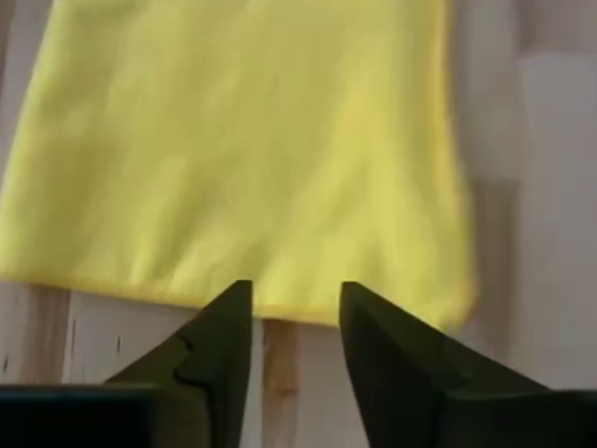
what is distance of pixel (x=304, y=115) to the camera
Somewhere near 21.7 centimetres.
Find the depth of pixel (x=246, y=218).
Somewhere near 20.4 centimetres.
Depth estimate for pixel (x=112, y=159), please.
I'd estimate 20.2 centimetres.
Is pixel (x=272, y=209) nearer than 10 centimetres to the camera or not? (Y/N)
N
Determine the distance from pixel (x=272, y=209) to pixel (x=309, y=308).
Around 5.0 centimetres.
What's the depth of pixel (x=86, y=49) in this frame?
It's 21.1 centimetres away.
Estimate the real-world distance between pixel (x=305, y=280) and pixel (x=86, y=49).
16.2 centimetres
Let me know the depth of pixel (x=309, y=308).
The depth is 19.9 centimetres.
